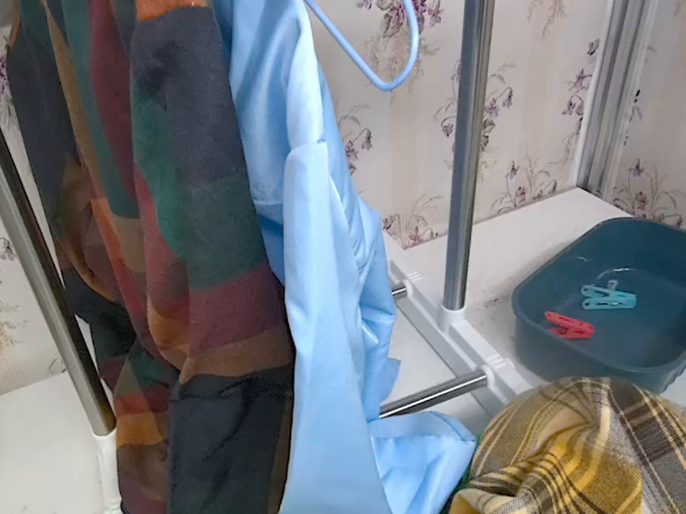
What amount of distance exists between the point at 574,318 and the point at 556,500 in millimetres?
365

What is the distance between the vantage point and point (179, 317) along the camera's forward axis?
0.947 ft

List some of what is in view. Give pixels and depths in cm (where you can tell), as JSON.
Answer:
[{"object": "dark plaid shirt", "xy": [163, 148], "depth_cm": 23.0}, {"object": "bare light blue hanger", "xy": [414, 28]}, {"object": "teal clothespin", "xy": [607, 298], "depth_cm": 69.9}]

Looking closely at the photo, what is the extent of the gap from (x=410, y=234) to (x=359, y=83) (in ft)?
0.732

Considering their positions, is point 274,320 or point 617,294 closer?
point 274,320

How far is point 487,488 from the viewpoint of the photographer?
15.06 inches

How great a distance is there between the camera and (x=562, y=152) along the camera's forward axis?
949 millimetres

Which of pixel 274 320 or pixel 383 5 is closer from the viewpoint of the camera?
pixel 274 320

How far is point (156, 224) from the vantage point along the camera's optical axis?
10.16 inches

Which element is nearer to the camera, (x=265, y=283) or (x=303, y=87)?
(x=303, y=87)

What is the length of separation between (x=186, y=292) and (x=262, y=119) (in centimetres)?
8.2

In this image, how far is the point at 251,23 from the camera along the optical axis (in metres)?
0.243

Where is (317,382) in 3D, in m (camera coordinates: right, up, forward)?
(-0.012, -0.053, 0.255)

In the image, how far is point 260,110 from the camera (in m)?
0.240

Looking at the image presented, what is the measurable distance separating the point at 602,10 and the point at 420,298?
1.555 ft

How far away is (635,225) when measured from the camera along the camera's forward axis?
72.3 cm

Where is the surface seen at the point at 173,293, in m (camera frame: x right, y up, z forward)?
(-0.082, -0.017, 0.273)

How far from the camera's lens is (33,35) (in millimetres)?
445
